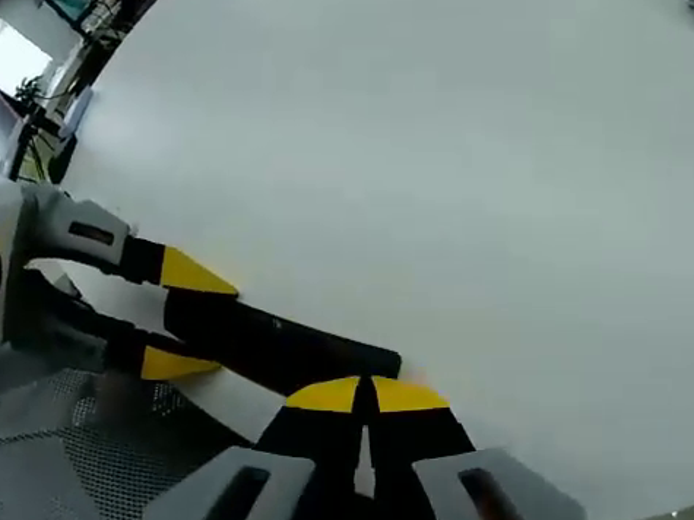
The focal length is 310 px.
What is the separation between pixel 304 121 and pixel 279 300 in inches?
4.43

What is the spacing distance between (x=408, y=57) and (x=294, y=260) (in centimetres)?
15.0

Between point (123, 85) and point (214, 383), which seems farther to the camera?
point (123, 85)

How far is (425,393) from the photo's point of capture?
8.6 cm

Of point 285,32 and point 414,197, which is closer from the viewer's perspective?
point 414,197

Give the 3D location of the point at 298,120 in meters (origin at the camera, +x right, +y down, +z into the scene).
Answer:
(-0.033, -0.091, 0.186)

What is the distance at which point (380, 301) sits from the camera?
0.147m

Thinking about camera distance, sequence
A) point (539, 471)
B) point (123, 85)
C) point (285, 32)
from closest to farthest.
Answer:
point (539, 471), point (285, 32), point (123, 85)

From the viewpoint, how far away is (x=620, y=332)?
10.2cm

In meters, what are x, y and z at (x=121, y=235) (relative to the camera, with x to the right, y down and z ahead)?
(-0.117, -0.010, 0.129)

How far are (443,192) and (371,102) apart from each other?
74 millimetres

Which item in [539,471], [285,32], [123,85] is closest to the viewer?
[539,471]

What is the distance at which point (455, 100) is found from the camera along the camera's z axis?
15.3cm

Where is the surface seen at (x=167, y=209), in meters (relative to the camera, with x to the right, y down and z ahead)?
(-0.144, -0.037, 0.214)

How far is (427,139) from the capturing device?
0.505 feet

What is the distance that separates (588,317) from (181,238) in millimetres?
252

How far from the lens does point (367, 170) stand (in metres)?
0.162

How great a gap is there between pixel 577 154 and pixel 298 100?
0.589 feet

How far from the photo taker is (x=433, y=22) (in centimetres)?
16.9

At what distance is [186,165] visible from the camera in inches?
8.52

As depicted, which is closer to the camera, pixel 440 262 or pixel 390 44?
pixel 440 262

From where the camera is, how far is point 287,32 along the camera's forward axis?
216 millimetres

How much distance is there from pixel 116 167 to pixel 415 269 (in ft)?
1.127
